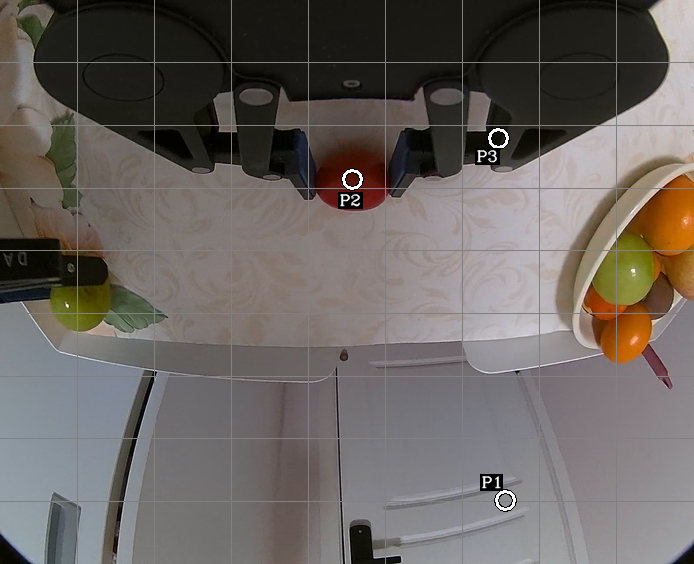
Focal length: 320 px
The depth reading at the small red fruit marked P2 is 137 millimeters.
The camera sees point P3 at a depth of 81 millimeters.
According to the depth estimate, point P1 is 784 millimeters from the camera.
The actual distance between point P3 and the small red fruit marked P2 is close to 69 millimeters.
